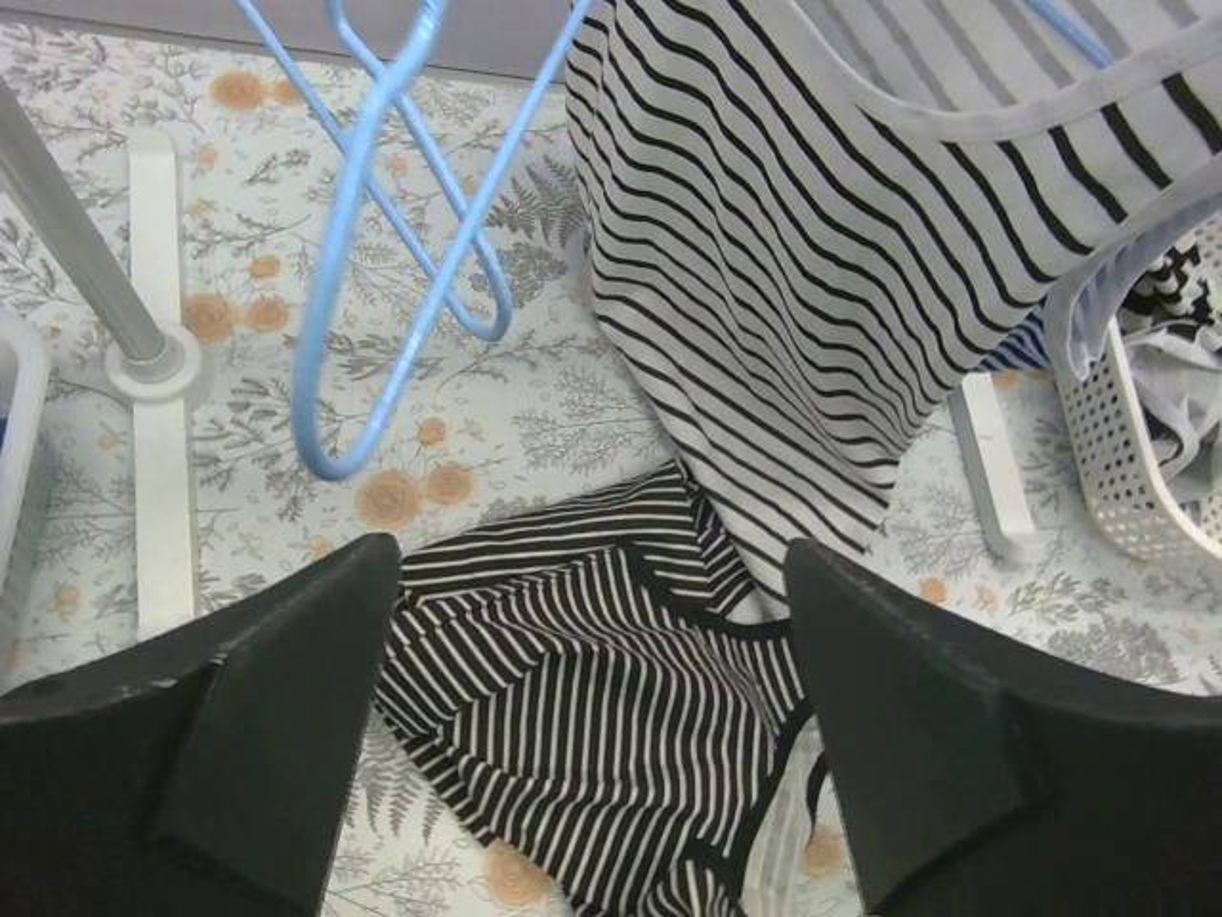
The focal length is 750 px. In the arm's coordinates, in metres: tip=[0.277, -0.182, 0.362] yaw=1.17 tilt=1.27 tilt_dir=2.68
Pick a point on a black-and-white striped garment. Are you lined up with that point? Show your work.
Black-and-white striped garment: pixel (600, 725)
Spot straight below the gripper: (480, 691)
Offset right in the image ≈ 0.070 m
Offset up in the image ≈ -0.014 m
Image right, in the arm's axes = (cos(yaw), sin(yaw)) = (cos(1.17), sin(1.17)) = (0.390, 0.921)
Image up, in the arm's axes = (-sin(yaw), cos(yaw)) = (-0.921, 0.390)
Move = offset right × image right + offset up × image up = 0.070 × (0.390, 0.921) + (-0.014) × (-0.921, 0.390) = (0.040, 0.059) m
New position = tip + move = (0.277, -0.182) + (0.040, 0.059) = (0.317, -0.123) m
Distance to move = √(0.040² + 0.059²) = 0.071 m
Lined up (within 0.02 m)? 0.071 ≥ 0.02, so no
